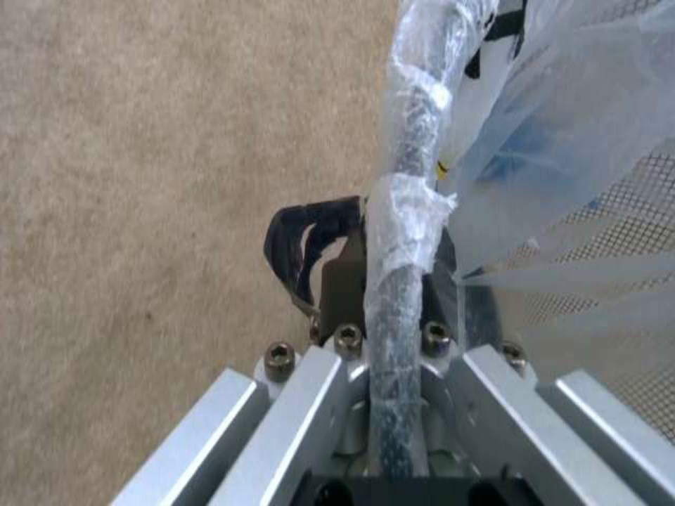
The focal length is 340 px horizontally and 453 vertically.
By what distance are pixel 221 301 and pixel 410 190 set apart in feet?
1.04

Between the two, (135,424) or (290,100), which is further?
(290,100)

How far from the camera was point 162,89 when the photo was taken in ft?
1.33

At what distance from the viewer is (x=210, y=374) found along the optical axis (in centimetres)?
35.4

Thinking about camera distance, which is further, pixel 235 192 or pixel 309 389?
pixel 235 192

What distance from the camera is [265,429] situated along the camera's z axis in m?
0.07

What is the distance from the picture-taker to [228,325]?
36.8 centimetres

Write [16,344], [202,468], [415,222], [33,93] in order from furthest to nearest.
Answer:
[33,93], [16,344], [415,222], [202,468]

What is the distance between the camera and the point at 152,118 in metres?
0.39

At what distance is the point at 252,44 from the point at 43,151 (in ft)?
0.84

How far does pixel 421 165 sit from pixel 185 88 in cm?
40.1

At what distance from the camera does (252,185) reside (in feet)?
1.33

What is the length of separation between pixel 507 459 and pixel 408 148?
62 mm

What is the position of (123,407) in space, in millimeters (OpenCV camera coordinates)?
(-207, 111, 328)

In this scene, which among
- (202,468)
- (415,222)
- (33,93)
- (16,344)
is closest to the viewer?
(202,468)

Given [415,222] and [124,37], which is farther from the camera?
[124,37]

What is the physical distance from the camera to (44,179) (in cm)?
35.2

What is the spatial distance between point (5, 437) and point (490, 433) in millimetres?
409

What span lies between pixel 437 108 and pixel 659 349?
0.20 meters

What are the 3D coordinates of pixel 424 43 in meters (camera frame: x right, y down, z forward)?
(0.025, -0.045, 0.097)

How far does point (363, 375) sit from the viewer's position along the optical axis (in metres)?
0.10

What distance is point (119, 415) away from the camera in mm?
326

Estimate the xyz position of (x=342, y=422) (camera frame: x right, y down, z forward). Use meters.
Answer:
(0.002, 0.034, 0.094)
